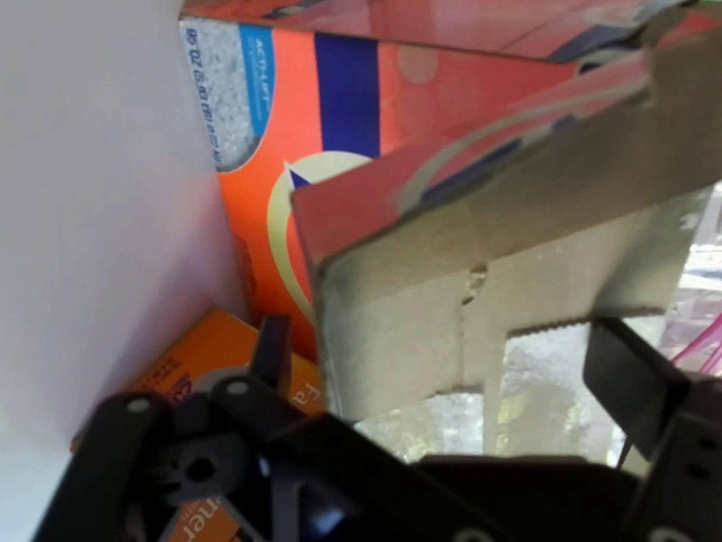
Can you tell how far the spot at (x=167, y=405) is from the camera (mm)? 107 mm, roughly.
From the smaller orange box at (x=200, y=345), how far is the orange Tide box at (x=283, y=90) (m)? Around 0.147 m.
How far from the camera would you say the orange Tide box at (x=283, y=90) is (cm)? 22.3 cm.
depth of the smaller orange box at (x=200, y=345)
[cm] Close to 29.6 cm.
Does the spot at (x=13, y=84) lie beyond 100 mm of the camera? yes
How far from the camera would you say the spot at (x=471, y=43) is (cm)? Roughly 17.3 cm from the viewpoint.
